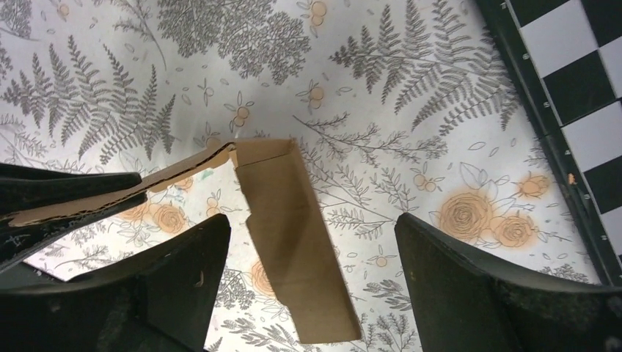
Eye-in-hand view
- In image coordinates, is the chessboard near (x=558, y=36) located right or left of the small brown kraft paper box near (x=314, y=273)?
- Right.
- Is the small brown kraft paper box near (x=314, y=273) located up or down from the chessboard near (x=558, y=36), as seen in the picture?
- Down.
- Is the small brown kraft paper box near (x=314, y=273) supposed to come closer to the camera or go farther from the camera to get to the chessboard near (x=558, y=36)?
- Farther.
